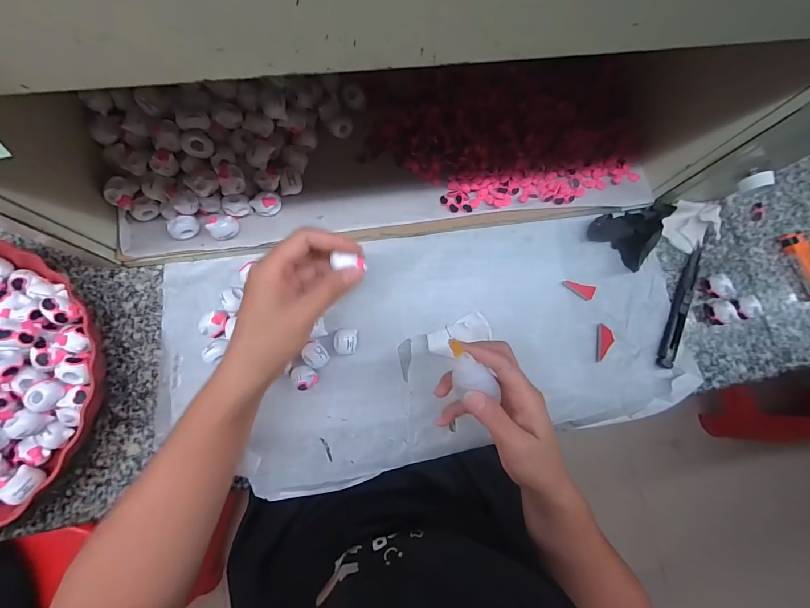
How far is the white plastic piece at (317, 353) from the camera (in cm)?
32.6
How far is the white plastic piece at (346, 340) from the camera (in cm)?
33.1
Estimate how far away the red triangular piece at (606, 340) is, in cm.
35.6
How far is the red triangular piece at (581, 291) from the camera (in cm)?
36.7
